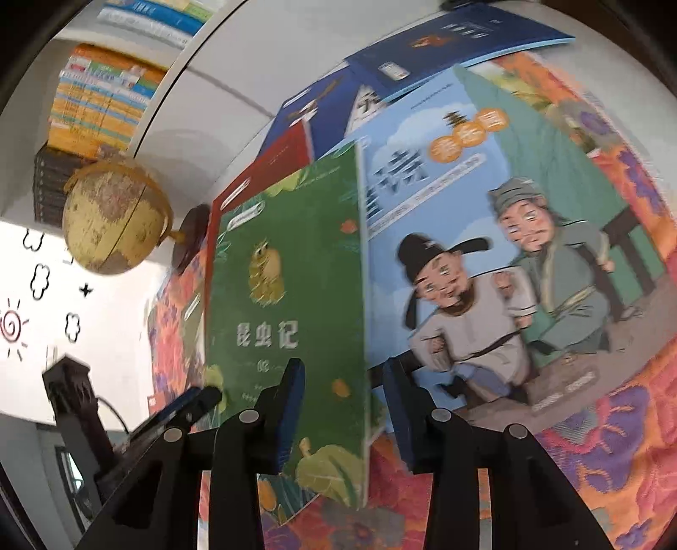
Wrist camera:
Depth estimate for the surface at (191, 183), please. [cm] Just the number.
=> 39.5
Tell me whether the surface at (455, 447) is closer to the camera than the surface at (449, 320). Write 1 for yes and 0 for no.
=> 1
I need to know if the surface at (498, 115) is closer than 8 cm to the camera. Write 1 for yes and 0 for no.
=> 0
